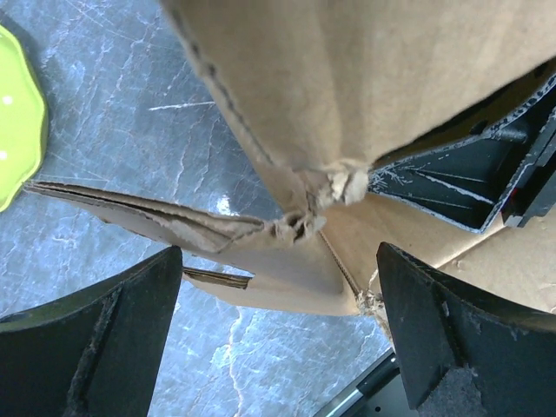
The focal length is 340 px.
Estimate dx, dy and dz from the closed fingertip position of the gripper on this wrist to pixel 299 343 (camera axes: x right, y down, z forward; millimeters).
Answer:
(18, 118, 197)

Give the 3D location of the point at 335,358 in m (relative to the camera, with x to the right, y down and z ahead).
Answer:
(0.054, 0.154, 0.351)

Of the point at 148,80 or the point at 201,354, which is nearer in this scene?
the point at 148,80

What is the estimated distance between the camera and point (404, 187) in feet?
0.68

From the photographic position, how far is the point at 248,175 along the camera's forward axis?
317mm

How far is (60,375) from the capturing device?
2.70 inches

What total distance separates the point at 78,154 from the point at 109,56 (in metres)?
0.09

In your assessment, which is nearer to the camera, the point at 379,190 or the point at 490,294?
the point at 490,294

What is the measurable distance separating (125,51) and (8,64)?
0.10 meters

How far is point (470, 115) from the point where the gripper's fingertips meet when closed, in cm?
12.3

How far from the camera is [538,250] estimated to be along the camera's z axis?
0.716ft

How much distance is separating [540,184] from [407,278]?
0.11 metres

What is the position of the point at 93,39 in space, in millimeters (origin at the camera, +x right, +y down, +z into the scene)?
(-165, -148, 292)

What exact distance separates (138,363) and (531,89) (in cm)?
18.3

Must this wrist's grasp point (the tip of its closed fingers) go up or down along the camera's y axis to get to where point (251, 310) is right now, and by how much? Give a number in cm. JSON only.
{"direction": "down", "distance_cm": 8.1}

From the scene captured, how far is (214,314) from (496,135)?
0.927 feet

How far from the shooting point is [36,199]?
1.022 ft

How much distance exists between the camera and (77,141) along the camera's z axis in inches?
12.00

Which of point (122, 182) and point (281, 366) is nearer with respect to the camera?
point (122, 182)

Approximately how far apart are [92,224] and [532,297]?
0.36m

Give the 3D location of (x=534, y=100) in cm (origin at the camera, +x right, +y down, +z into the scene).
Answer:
(10.5, -4.6, 14.1)

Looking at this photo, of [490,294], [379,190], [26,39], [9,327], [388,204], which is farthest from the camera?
[26,39]

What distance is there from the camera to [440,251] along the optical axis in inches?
8.88

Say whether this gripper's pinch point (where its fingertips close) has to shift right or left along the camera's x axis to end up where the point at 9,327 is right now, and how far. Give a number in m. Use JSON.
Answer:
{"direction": "left", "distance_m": 0.052}

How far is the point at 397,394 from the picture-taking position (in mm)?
351

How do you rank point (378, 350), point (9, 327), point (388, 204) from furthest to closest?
1. point (378, 350)
2. point (388, 204)
3. point (9, 327)

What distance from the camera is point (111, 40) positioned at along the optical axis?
0.960 feet
